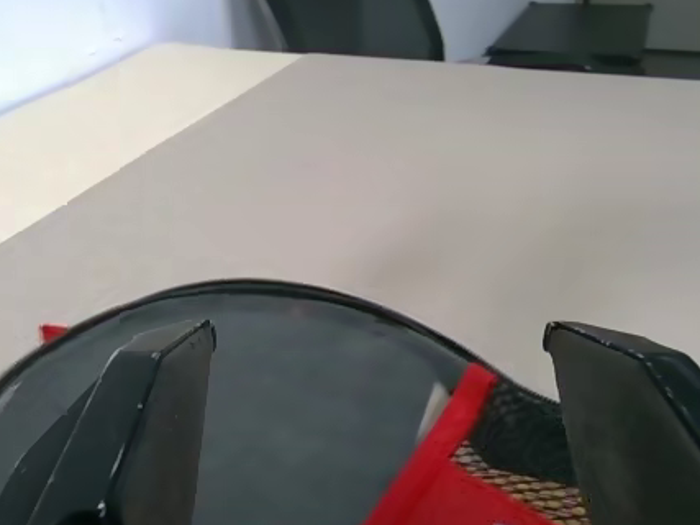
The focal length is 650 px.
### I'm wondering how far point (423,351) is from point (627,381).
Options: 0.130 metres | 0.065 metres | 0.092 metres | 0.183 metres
0.183 metres

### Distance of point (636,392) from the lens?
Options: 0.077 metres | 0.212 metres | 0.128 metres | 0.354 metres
0.077 metres

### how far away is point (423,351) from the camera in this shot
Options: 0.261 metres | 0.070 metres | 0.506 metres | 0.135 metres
0.261 metres

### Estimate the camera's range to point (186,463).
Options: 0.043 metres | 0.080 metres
0.080 metres

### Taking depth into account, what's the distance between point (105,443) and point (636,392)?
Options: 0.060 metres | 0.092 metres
0.060 metres

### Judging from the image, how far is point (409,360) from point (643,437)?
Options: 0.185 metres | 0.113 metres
0.185 metres

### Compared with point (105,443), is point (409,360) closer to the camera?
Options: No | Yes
No

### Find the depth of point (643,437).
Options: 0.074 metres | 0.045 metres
0.074 metres

